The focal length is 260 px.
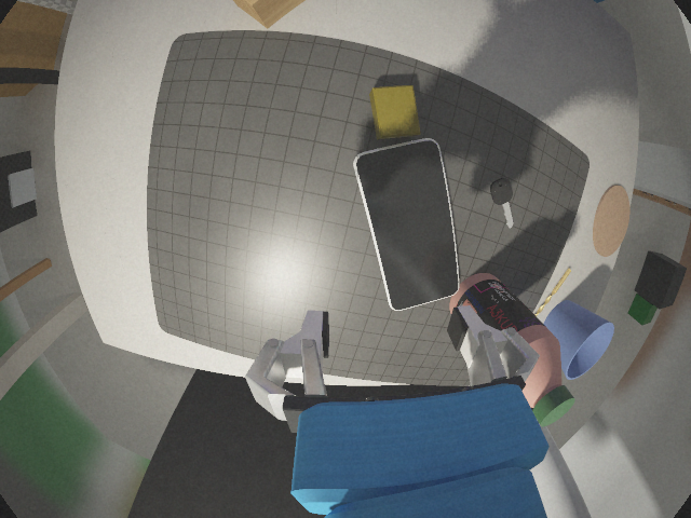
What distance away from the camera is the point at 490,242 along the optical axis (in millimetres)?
229

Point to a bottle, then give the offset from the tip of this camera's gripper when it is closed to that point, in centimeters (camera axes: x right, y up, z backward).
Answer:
(519, 317), offset (11.2, -1.3, -3.5)

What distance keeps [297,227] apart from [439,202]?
0.12 metres

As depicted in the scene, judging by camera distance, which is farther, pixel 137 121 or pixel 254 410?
pixel 254 410

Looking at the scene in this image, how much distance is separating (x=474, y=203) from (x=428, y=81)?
0.12m

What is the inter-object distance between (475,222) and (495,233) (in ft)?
0.09

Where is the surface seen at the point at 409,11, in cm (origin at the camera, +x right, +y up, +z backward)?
(5.5, 21.2, -14.6)

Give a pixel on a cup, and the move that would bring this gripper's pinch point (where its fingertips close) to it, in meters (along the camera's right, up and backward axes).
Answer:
(574,335), offset (0.243, -0.055, -0.077)

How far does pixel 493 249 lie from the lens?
23.2 centimetres

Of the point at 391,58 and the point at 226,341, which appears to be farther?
the point at 226,341

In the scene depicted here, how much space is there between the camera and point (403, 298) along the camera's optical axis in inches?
9.50

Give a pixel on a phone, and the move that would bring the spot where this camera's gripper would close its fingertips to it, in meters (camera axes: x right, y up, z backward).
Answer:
(410, 221), offset (0.030, 0.065, -0.079)

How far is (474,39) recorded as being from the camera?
15.3 centimetres

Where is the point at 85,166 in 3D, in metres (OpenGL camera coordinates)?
(-0.308, 0.109, -0.183)

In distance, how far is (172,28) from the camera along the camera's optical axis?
13.8 cm

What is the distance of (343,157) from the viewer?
19.9cm

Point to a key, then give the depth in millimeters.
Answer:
(503, 196), 208 millimeters

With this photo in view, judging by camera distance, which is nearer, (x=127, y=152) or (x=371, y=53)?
(x=371, y=53)

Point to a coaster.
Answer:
(611, 220)

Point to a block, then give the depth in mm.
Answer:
(394, 111), 163 mm

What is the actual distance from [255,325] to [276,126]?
0.20m

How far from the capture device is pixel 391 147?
189 mm

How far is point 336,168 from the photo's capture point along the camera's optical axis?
0.665 ft
